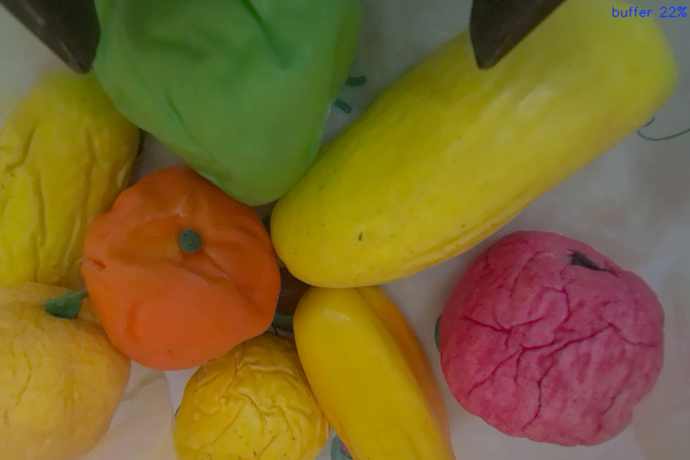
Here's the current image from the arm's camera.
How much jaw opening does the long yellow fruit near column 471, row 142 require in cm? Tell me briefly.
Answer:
Maybe 5.0 cm.
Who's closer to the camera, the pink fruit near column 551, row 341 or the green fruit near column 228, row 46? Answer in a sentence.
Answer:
The green fruit is in front.
